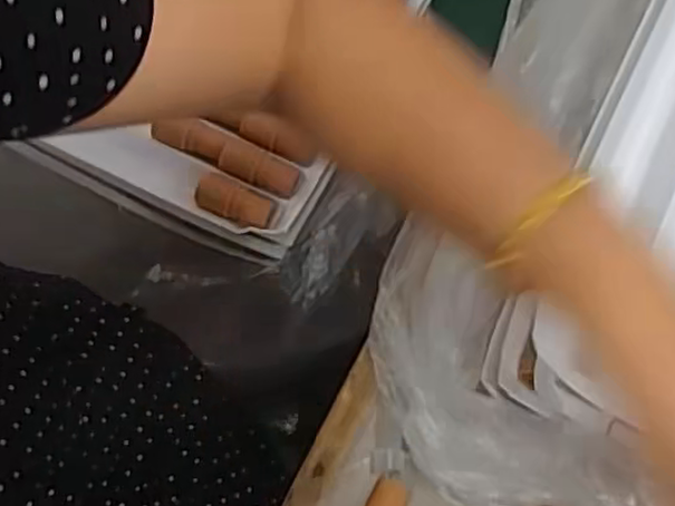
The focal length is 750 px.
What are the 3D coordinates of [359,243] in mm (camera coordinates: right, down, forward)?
(22, -9, 732)

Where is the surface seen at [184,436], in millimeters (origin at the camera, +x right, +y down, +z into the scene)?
(-105, 126, 513)

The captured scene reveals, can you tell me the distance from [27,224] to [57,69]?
504 mm

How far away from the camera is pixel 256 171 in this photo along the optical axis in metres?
0.550

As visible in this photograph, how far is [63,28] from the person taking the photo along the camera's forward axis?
232 millimetres

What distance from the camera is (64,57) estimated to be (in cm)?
23.5

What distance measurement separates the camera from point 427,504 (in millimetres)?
440

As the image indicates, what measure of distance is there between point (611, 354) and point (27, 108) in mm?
212

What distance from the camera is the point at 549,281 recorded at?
0.879 ft

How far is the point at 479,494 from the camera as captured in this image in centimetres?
42.4

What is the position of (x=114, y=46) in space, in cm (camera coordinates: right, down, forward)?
(-7.5, -6.9, 25.0)

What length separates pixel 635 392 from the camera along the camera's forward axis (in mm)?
256

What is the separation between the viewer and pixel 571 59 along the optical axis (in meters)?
0.510

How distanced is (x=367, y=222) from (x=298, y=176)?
193 mm

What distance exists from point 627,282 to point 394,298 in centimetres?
18.4

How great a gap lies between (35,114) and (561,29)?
0.382 meters

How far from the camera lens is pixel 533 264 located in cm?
27.0
